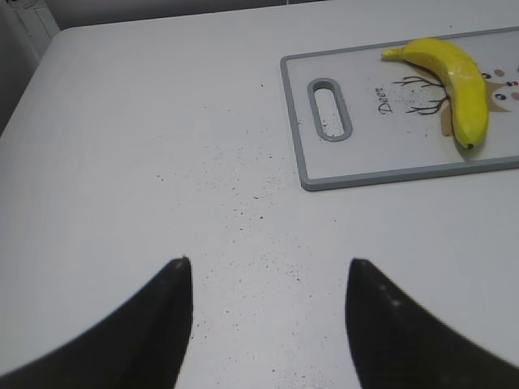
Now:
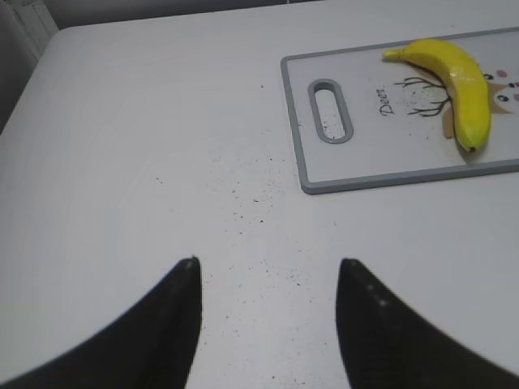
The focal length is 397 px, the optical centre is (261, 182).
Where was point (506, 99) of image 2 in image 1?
[504, 97]
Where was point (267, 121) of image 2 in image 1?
[267, 120]
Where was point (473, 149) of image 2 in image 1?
[471, 146]
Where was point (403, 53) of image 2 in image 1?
[401, 52]
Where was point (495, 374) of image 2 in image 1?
on the gripper
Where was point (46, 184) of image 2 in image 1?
[47, 182]
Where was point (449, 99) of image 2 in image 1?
[447, 97]
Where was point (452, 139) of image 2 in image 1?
[451, 137]
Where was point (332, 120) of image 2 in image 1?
[332, 118]
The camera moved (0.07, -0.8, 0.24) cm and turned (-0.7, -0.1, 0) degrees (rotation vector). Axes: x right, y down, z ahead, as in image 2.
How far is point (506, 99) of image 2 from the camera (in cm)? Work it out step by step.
Match in image 1: (504, 97)
Lens distortion: small
Corrected for the turn = (504, 97) rotated by (0.7, 0.1, 0) degrees = (506, 92)
Shift in y = 92 - 99 = -7 px, too small to triangulate
Depth by eye ≈ 45.0 cm
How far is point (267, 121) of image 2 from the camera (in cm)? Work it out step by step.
Match in image 1: (267, 120)
Lens distortion: small
Corrected for the turn = (267, 120) rotated by (0.7, 0.1, 0) degrees = (268, 115)
Shift in y = 115 - 121 = -6 px, too small to triangulate
Depth by eye ≈ 47.2 cm
